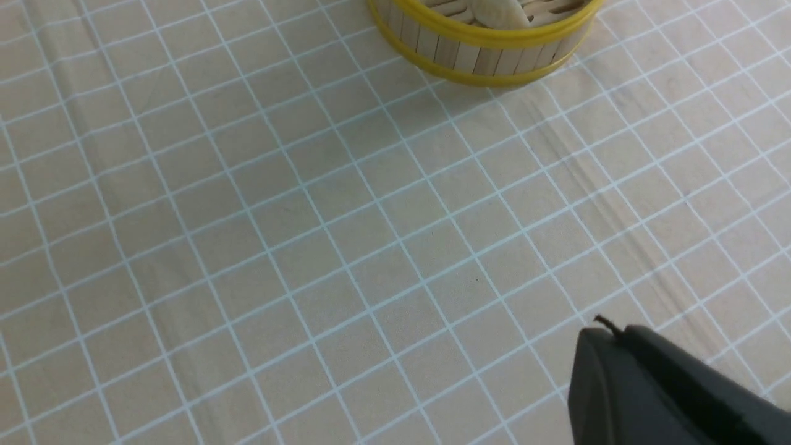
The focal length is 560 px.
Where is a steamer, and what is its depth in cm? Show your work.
Location: (494, 56)
Opposite edges: (390, 43), (579, 43)
Size in the image = 579 - 390 = 189 px
Real size ≈ 17.4 cm
Distance = focal length × real size / size in the image = 560 × 17.4 / 189 = 51.6 cm
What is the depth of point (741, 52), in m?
0.574
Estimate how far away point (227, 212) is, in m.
0.445
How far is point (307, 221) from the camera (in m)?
0.450
